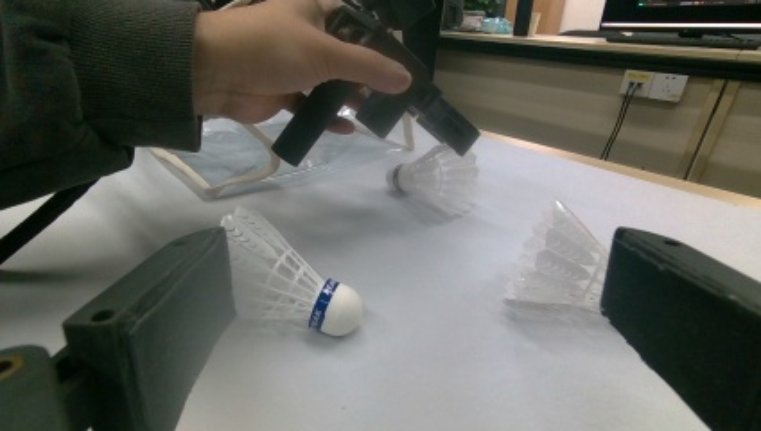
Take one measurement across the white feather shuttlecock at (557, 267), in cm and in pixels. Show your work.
True size ≈ 5.3 cm
Edge pixels: (551, 306), (568, 209)
Apparent size = sqrt((568 - 551)^2 + (306 - 209)^2) = 98 px
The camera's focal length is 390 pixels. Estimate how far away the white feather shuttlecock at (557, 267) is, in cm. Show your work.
Distance from the camera = focal length * true size / apparent size = 390 * 5.3 / 98 = 21.1 cm
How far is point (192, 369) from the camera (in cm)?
7.2
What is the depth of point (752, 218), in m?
0.332
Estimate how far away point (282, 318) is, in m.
0.194
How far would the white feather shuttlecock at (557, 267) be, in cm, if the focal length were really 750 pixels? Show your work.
Distance from the camera = focal length * true size / apparent size = 750 * 5.3 / 98 = 40.6 cm
